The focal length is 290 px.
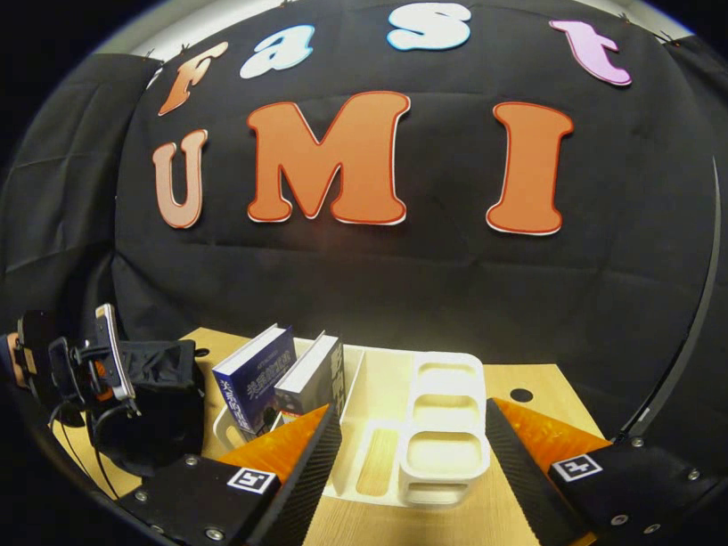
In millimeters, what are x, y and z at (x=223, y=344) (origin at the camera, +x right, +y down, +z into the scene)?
(-431, 236, 764)

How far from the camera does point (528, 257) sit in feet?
1.68

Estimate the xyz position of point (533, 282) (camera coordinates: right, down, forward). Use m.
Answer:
(0.356, 0.021, 0.528)

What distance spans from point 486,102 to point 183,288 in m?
0.99

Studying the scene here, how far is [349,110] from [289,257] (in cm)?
38.9

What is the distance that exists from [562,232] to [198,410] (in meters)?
0.85

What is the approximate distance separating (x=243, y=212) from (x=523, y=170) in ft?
2.02

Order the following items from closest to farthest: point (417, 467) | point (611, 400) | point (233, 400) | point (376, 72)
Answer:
1. point (417, 467)
2. point (233, 400)
3. point (376, 72)
4. point (611, 400)

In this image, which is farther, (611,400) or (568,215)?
(611,400)

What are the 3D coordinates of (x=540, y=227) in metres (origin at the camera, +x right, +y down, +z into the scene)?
(0.346, -0.107, 0.483)

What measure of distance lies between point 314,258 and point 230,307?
34.3 cm

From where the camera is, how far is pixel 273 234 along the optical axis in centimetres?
63.0

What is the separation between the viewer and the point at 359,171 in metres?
0.53

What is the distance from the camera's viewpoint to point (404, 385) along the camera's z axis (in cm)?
42.8

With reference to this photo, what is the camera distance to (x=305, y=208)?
582 millimetres

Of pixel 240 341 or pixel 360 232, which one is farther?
pixel 240 341

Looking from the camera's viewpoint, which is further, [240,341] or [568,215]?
[240,341]

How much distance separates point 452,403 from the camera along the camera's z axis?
0.33 metres

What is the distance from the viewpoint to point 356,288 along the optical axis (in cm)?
62.8

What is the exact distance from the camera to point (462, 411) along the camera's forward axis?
1.022 ft

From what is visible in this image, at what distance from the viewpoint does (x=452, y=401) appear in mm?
330

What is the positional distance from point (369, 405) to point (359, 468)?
0.451 feet

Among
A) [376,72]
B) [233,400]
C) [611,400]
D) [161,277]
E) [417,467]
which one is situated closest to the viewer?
[417,467]
